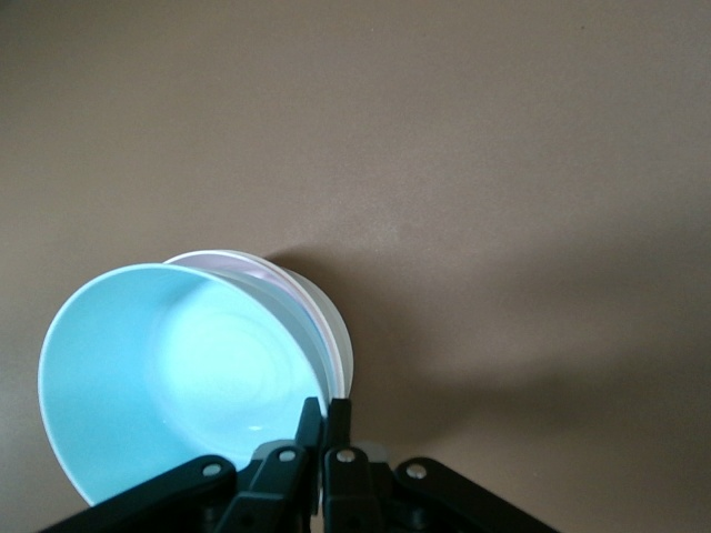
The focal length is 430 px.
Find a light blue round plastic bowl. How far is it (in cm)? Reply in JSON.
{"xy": [171, 365], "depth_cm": 19.8}
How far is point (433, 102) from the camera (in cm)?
21.0
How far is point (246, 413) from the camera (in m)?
0.197
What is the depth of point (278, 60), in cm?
23.7
